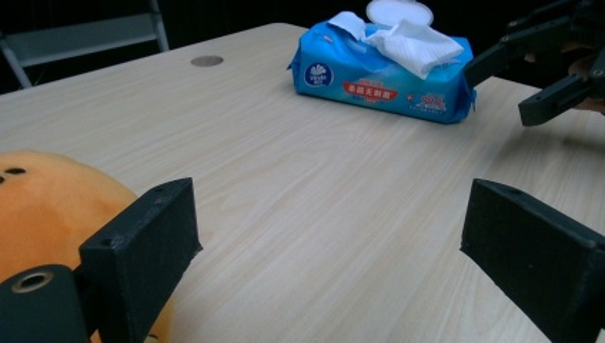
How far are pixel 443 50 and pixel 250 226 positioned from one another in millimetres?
261

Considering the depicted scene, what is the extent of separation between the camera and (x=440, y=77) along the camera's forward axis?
31.5cm

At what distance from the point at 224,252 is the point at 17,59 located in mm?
1898

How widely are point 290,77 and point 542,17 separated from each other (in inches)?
11.02

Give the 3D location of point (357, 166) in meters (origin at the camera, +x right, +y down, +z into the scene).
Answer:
(0.050, -0.005, 0.281)

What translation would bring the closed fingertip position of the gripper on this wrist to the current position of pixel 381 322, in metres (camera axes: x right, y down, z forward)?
(0.035, 0.077, 0.060)

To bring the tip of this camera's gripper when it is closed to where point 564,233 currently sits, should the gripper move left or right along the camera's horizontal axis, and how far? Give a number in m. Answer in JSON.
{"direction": "right", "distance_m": 0.047}

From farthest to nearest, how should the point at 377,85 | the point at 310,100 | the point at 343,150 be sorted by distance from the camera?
the point at 310,100 → the point at 377,85 → the point at 343,150

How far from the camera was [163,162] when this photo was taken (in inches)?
11.05

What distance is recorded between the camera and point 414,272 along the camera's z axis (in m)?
0.199

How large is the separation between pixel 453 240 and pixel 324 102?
0.221 meters

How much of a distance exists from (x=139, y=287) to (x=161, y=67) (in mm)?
459

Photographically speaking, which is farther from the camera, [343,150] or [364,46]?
[364,46]

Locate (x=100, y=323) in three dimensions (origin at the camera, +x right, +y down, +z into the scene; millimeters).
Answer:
(-41, 31, 62)

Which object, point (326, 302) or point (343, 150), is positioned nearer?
point (326, 302)

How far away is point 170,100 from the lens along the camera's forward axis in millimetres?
373

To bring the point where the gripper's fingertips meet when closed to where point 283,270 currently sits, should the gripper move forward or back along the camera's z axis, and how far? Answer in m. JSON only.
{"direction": "forward", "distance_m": 0.084}

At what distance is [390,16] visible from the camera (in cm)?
40.7

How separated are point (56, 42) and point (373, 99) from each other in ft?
6.072

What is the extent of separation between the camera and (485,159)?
0.964 feet

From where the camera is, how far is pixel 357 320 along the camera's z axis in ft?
0.571

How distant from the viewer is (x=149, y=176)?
265 millimetres

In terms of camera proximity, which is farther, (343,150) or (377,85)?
(377,85)

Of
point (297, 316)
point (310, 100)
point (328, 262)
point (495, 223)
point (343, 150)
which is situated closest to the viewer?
point (495, 223)

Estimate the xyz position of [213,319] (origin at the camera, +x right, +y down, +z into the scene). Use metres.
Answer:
(-0.050, 0.083, 0.173)

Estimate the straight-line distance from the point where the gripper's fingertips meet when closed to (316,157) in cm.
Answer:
17.8

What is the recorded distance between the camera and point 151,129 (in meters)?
0.324
